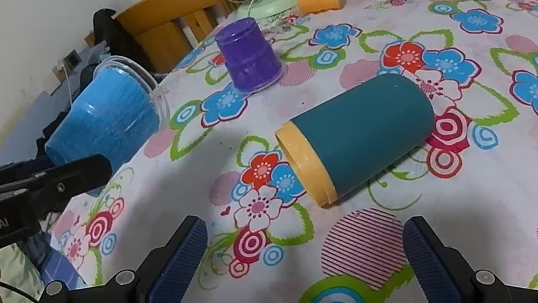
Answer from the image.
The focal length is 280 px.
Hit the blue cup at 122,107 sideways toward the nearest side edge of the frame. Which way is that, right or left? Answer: left
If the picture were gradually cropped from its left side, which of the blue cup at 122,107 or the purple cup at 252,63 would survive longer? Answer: the purple cup
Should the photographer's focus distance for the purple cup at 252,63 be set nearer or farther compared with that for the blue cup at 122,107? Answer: farther
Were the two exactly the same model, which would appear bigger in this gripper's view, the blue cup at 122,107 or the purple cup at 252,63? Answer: the blue cup
